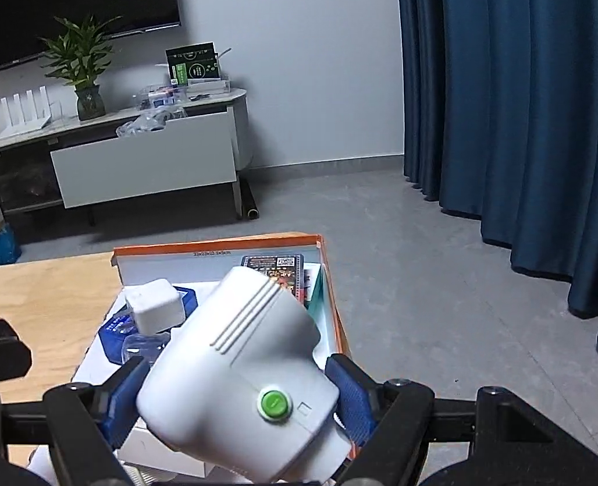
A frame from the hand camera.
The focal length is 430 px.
what depth is the spot at (281, 81) at
69.1 inches
The spot at (551, 83) — depth?
36.1 inches
Measured from the camera, is the spot at (308, 48) farther than the spot at (330, 323)?
yep
am i right that the spot at (212, 317) is further from camera than the spot at (96, 156)
nope
